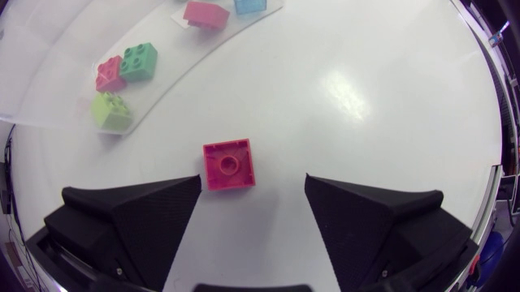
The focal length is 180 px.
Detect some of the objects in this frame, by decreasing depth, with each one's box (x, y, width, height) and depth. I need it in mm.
green toy block: [119, 43, 39, 39], 137 mm
red toy block: [183, 2, 47, 27], 137 mm
red toy block: [96, 56, 31, 36], 136 mm
red toy block: [203, 139, 52, 52], 125 mm
green toy block: [91, 92, 41, 39], 116 mm

